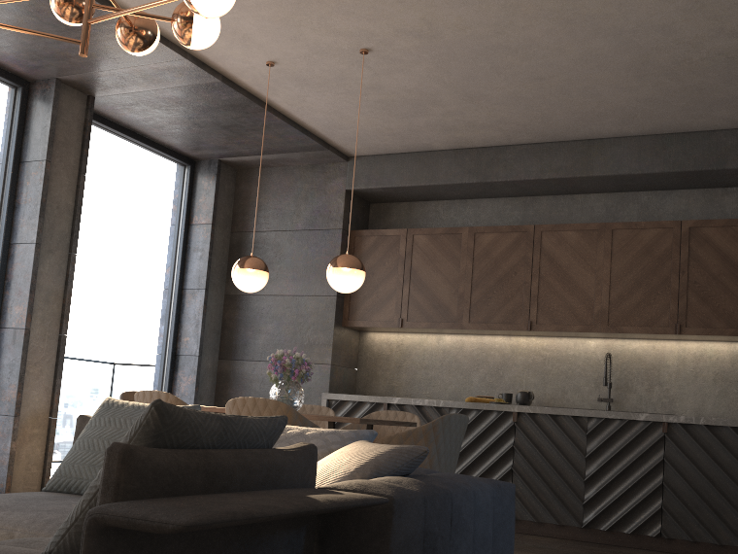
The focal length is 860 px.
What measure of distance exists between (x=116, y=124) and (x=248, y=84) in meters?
1.53

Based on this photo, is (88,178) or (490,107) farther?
(88,178)

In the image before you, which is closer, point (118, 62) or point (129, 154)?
point (118, 62)

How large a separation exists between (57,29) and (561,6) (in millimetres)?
3057

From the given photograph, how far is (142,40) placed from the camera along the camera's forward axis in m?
3.80

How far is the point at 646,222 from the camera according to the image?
6536 mm

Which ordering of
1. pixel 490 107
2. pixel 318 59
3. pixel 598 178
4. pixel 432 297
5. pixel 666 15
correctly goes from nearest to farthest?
1. pixel 666 15
2. pixel 318 59
3. pixel 490 107
4. pixel 598 178
5. pixel 432 297

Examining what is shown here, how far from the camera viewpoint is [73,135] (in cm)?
642

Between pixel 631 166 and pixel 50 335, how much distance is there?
4471mm

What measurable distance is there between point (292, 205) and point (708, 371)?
3.82 meters

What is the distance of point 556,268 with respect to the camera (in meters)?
6.79

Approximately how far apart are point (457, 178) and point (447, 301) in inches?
40.5

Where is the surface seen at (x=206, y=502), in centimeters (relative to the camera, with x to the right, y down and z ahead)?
(-34, 46, 176)

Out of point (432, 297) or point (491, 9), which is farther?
point (432, 297)

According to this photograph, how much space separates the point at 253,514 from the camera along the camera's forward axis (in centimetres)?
171

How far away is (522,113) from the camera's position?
6.29 metres

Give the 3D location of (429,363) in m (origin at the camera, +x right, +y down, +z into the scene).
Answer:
(0.53, 0.77, 7.50)

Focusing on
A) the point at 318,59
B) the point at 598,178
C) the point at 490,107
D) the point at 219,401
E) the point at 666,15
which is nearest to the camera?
the point at 666,15

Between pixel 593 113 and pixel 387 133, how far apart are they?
1668 mm

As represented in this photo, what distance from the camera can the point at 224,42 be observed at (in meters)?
5.52

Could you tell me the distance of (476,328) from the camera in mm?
6994

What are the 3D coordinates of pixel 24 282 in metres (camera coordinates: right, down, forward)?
(-2.40, 0.04, 6.03)

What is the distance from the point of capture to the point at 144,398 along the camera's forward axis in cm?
470
